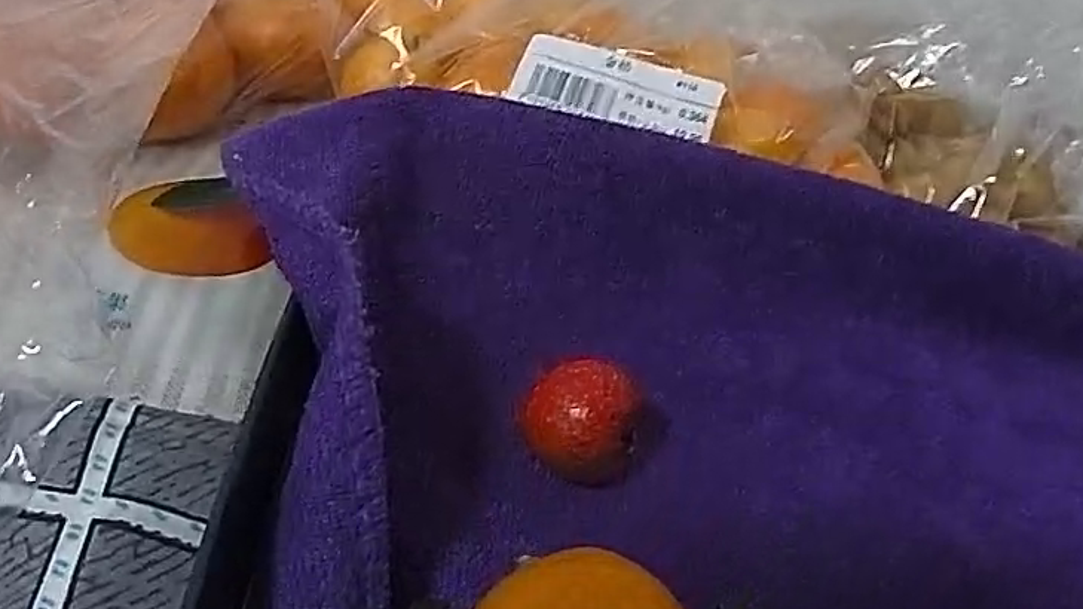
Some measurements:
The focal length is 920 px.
For the purple towel at (985, 476) to end up horizontally centred in the image, which way sideways does it need to move?
(a) left
(b) right
a

Which is it in the photo: is the small red fruit at (581, 415) to the left or to the right of the purple towel at (985, 476)?
(a) right
(b) left
b

Is the small red fruit at (581, 415) too wide for gripper fingers that max out at 50 millimeters?
(a) Yes
(b) No
b

